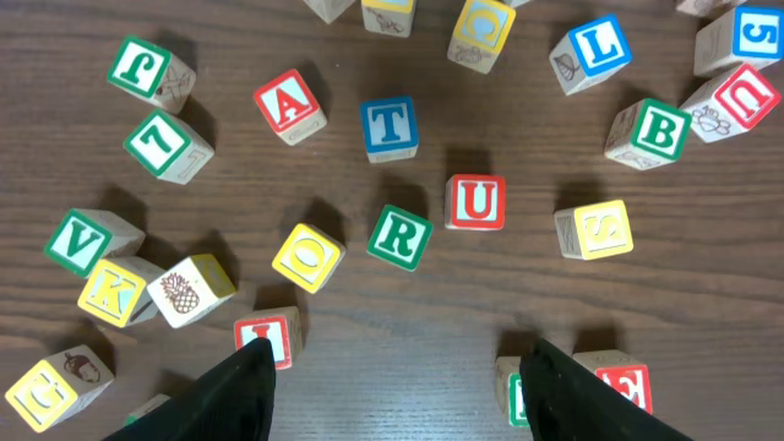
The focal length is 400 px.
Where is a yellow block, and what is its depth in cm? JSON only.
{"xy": [42, 396], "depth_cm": 21.9}
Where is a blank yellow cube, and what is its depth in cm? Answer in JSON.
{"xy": [115, 299], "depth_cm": 22.1}
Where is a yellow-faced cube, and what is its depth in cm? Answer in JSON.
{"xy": [592, 226], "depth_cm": 22.5}
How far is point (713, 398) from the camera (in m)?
0.250
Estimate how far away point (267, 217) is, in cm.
25.4
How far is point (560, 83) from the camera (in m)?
0.258
